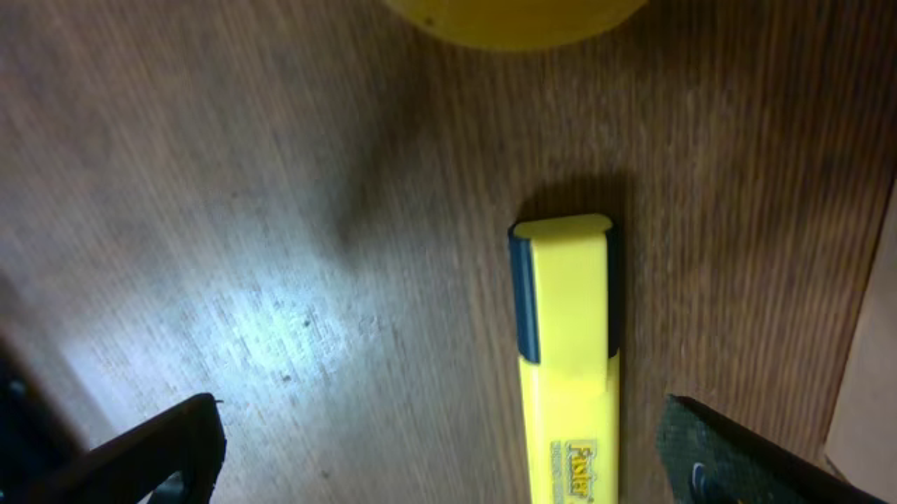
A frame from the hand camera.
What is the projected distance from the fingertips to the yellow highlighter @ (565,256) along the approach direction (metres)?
0.015 m
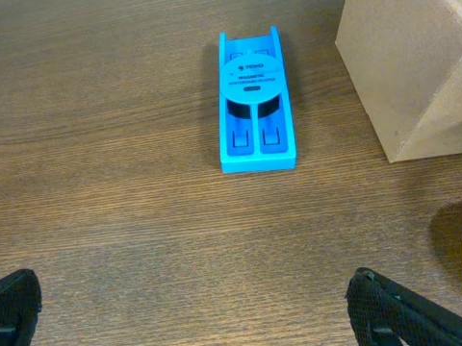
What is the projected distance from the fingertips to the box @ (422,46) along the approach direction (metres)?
0.107 m
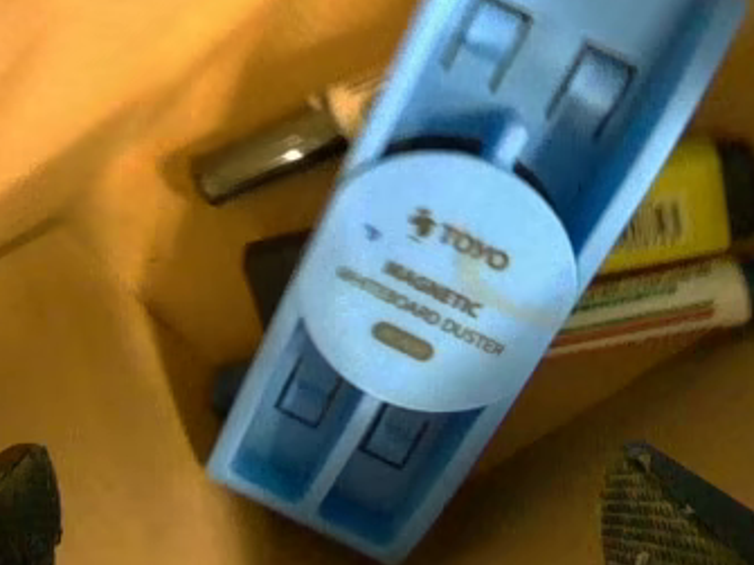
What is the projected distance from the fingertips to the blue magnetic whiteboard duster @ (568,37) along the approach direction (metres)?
0.066 m
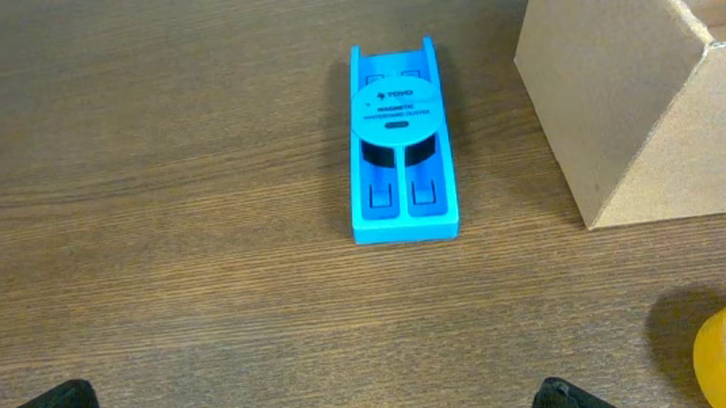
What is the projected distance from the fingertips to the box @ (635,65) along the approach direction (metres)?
0.107 m
